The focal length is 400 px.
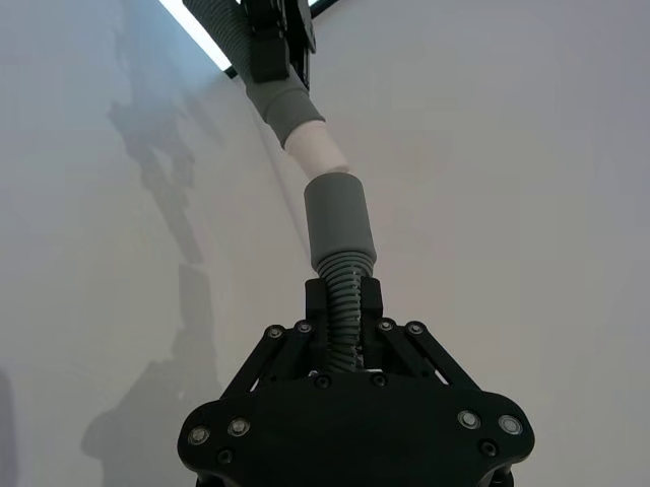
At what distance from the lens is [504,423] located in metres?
0.108

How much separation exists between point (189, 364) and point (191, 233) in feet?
0.391

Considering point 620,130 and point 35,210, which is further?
point 620,130

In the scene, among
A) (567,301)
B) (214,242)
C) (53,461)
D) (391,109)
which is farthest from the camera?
(391,109)

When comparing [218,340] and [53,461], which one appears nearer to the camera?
[53,461]

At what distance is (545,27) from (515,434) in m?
0.805

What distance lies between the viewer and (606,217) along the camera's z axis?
0.532 m

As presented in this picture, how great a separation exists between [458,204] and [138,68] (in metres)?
0.447

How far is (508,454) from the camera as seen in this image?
0.102 metres

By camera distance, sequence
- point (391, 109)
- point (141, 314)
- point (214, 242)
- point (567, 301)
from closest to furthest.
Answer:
point (141, 314) < point (214, 242) < point (567, 301) < point (391, 109)

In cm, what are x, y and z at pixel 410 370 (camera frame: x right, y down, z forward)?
(2.9, 4.5, 13.9)

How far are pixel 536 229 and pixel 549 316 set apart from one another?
0.121m

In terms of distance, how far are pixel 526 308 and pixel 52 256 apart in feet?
1.613

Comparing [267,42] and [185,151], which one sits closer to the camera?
[267,42]

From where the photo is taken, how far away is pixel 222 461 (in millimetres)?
100

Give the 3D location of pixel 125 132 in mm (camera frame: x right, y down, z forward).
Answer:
(-174, -96, 343)

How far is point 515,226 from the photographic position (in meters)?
0.550

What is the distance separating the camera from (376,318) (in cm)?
15.9

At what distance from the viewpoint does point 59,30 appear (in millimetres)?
343

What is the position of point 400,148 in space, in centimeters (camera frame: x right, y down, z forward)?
(12.3, -15.9, 66.9)

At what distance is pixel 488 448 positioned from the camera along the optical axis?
0.104 m

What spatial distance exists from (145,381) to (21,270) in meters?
0.090

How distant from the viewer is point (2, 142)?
239 mm
